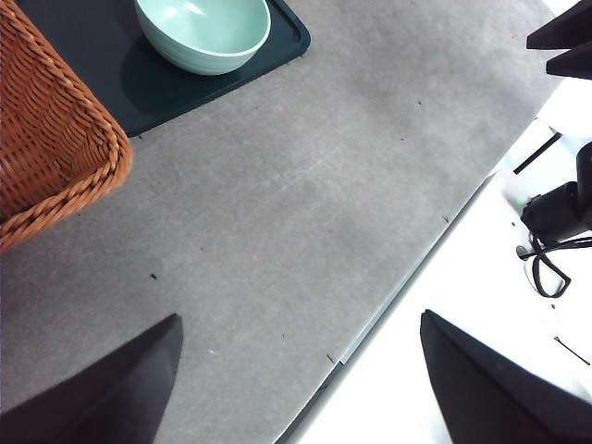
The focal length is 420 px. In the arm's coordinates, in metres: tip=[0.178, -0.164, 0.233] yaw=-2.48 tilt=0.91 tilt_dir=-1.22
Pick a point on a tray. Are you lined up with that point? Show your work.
Tray: pixel (99, 39)
Spot straight below the gripper: (196, 397)
Error right in the picture ≈ -0.120 m
Error up in the picture ≈ 0.289 m
Picture right, in the arm's axes = (cos(yaw), sin(yaw)) = (cos(-2.48), sin(-2.48)) = (-0.789, -0.614)
Picture up, in the arm's axes = (-sin(yaw), cos(yaw)) = (0.614, -0.789)
Move = error right × picture right + error up × picture up = -0.120 × (-0.789, -0.614) + 0.289 × (0.614, -0.789) = (0.272, -0.154) m
Target = tip + move = (0.178, -0.164) + (0.272, -0.154) = (0.450, -0.318) m
Length of the move = √(0.272² + (-0.154)²) = 0.313 m
Lined up (within 0.02 m)? 0.313 ≥ 0.02, so no
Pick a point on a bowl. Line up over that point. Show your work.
Bowl: pixel (208, 37)
Spot straight below the gripper: (196, 397)
Error right in the picture ≈ -0.028 m, after correcting for the viewing angle (in raw pixels, the point is right of the landing spot)
Error up in the picture ≈ 0.334 m
Picture right, in the arm's axes = (cos(yaw), sin(yaw)) = (cos(-2.48), sin(-2.48)) = (-0.789, -0.614)
Picture up, in the arm's axes = (-sin(yaw), cos(yaw)) = (0.614, -0.789)
Move = error right × picture right + error up × picture up = -0.028 × (-0.789, -0.614) + 0.334 × (0.614, -0.789) = (0.227, -0.246) m
Target = tip + move = (0.178, -0.164) + (0.227, -0.246) = (0.405, -0.410) m
Length of the move = √(0.227² + (-0.246)²) = 0.335 m
Lined up already (within 0.02 m)? 0.335 ≥ 0.02, so no
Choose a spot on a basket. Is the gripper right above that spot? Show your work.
Basket: pixel (67, 156)
Spot straight below the gripper: (196, 397)
Error right in the picture ≈ -0.114 m
Error up in the picture ≈ 0.156 m
Picture right, in the arm's axes = (cos(yaw), sin(yaw)) = (cos(-2.48), sin(-2.48)) = (-0.789, -0.614)
Picture up, in the arm's axes = (-sin(yaw), cos(yaw)) = (0.614, -0.789)
Move = error right × picture right + error up × picture up = -0.114 × (-0.789, -0.614) + 0.156 × (0.614, -0.789) = (0.186, -0.053) m
Target = tip + move = (0.178, -0.164) + (0.186, -0.053) = (0.364, -0.217) m
Length of the move = √(0.186² + (-0.053)²) = 0.193 m
Lined up (within 0.02 m)? 0.193 ≥ 0.02, so no
